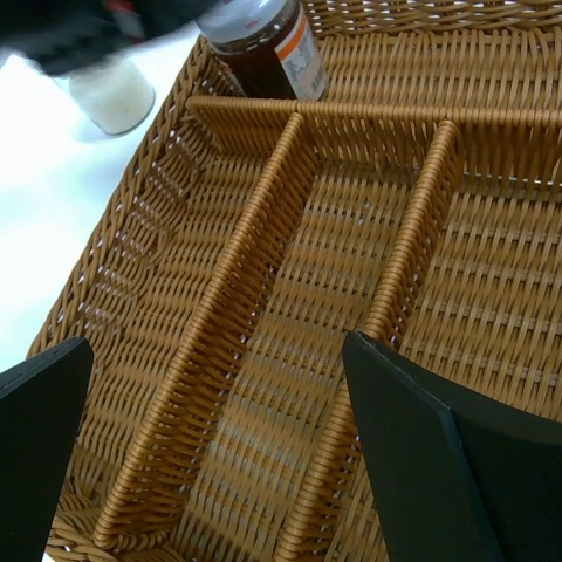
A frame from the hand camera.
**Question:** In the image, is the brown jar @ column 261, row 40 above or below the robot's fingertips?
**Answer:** In the image, the brown jar @ column 261, row 40 is above the robot's fingertips.

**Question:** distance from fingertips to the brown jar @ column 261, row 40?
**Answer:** Estimated at 0.205 metres.

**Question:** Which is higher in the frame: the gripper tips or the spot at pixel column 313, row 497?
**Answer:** The gripper tips are higher in the frame.

